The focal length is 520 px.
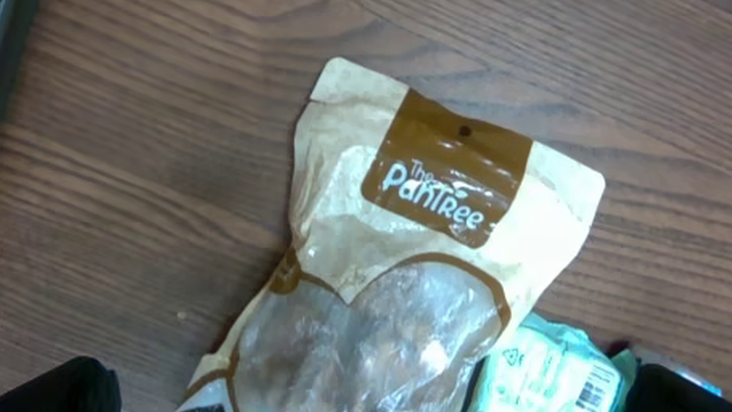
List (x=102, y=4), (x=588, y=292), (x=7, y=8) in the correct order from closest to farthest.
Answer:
1. (x=7, y=8)
2. (x=102, y=4)
3. (x=588, y=292)

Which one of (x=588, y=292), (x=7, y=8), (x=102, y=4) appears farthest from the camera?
(x=588, y=292)

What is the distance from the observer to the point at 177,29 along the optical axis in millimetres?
265

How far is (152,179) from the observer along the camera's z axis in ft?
0.881

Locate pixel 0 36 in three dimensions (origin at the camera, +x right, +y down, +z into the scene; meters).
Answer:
(-0.156, -0.073, 0.221)

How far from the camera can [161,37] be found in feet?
0.868

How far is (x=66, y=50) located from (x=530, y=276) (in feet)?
0.854

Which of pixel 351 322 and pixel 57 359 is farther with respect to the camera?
pixel 57 359

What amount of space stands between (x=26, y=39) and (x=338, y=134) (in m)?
0.162

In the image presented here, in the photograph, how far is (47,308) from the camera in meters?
0.268

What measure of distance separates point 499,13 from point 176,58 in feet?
0.561

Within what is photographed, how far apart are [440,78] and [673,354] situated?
0.207 m

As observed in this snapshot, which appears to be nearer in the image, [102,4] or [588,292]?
[102,4]

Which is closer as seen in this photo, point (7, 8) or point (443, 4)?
point (7, 8)

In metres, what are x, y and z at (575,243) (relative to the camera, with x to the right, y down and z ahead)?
(0.106, 0.019, 0.264)

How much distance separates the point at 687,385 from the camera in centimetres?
8.2

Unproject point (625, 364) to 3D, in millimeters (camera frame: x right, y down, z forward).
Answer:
(142, 87, 285)

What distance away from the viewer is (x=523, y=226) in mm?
258

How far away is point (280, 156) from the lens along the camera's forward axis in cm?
27.3

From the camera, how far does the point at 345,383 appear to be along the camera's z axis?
246 millimetres

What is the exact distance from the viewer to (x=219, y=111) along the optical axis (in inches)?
10.60

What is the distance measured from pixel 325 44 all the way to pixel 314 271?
0.118m

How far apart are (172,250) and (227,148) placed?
0.060 m
